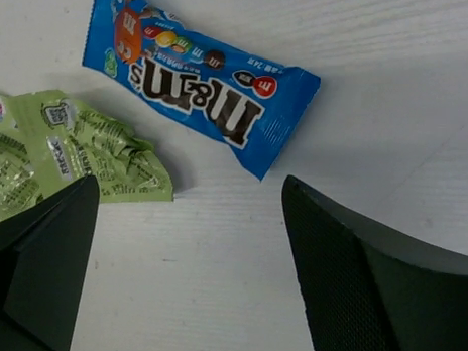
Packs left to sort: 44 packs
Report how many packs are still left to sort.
44 packs

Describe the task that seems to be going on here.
A gripper seems to be getting ready to pick up a packet from the surface.

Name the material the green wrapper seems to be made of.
Thin plastic or foil film

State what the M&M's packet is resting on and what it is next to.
The M&M's packet is on a pale surface, next to a green wrapper.

Am I, at my fingertips, closer than 0.17 m to the blue candy pack at [199, 89]? True or false?
true

